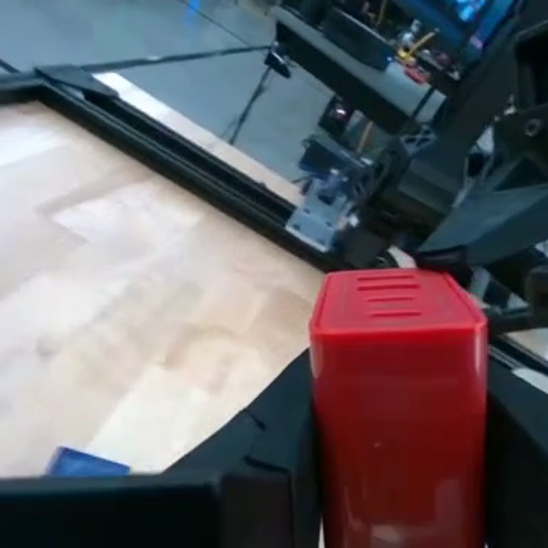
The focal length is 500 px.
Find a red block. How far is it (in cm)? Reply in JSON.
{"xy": [399, 349], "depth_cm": 7.4}
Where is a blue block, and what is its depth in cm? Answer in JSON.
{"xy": [73, 463], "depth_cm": 22.8}
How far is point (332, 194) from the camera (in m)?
0.643
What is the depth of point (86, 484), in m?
0.036
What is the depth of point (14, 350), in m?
0.273
